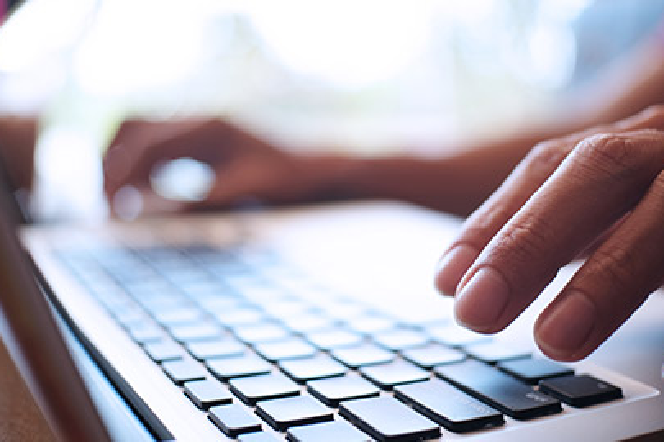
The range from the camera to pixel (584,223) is 0.28 metres.
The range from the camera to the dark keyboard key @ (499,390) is 0.27 metres.
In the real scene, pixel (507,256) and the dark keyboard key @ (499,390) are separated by 0.03 metres, point to point.
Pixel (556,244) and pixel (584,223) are 0.01 metres apart.
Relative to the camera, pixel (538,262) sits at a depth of 0.28 metres.
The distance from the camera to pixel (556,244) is 0.28 metres.
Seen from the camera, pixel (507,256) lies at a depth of 0.28 metres.
